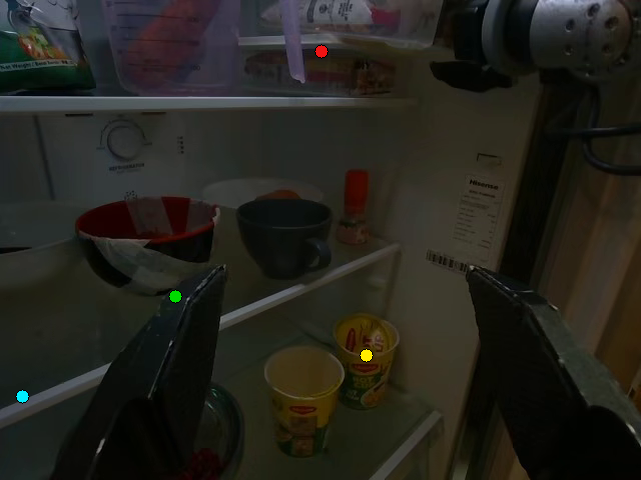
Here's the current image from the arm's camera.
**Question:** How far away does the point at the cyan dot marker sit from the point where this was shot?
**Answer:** 10.8 inches

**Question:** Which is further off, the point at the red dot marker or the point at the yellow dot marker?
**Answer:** The point at the yellow dot marker

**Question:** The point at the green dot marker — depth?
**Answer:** 3.4 inches

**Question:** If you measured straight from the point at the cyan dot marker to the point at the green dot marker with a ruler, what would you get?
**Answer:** 11.0 inches

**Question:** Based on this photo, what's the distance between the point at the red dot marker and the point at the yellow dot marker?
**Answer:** 13.2 inches

